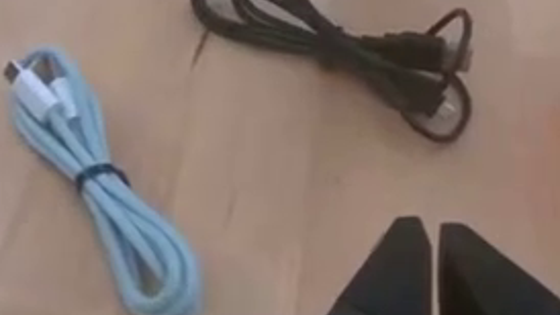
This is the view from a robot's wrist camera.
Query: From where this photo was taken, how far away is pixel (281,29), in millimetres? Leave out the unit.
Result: 290
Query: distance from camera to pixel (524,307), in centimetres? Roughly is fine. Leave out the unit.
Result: 7
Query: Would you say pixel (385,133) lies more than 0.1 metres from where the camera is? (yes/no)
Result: Yes.
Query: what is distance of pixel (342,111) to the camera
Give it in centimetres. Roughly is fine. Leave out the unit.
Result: 28
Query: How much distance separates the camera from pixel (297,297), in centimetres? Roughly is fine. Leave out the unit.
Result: 23
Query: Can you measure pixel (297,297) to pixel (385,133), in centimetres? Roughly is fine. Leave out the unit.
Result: 8
